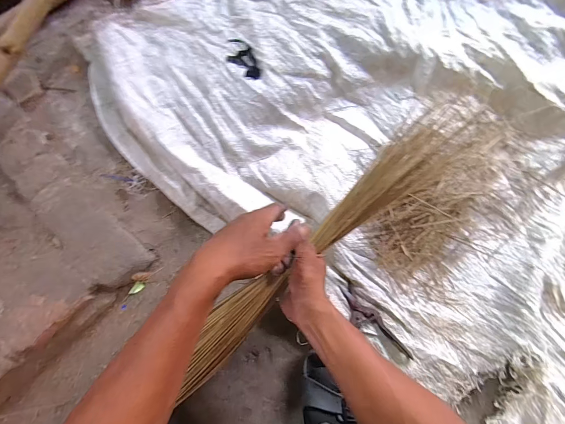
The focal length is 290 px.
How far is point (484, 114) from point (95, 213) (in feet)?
2.546

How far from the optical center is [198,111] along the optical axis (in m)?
0.555

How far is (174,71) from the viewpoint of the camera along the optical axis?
56.9cm

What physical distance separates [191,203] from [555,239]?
653mm

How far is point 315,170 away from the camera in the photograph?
54.8cm

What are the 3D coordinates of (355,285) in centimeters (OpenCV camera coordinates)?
(13.6, 13.6, 53.0)

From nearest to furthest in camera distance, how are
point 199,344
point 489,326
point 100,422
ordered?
point 100,422, point 199,344, point 489,326

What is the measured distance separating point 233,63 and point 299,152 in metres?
0.216

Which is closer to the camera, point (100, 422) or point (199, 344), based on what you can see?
point (100, 422)

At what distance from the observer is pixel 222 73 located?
55.7cm

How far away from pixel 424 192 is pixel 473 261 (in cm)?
15.7

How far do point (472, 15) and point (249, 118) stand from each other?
0.503 m

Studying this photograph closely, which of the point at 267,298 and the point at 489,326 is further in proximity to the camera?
the point at 489,326

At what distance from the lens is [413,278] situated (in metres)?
0.525

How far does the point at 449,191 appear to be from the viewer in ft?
1.704

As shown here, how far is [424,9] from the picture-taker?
570 millimetres

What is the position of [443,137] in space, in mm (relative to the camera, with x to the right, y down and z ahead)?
(323, -150, 573)

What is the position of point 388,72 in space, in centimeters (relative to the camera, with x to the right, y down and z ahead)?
(21.2, -28.0, 57.4)

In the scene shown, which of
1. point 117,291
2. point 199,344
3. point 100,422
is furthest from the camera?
point 117,291

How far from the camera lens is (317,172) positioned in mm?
546

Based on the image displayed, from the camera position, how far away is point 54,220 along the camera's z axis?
1.755 ft

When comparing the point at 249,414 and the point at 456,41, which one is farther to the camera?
the point at 456,41

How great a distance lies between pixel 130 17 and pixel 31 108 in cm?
27.8
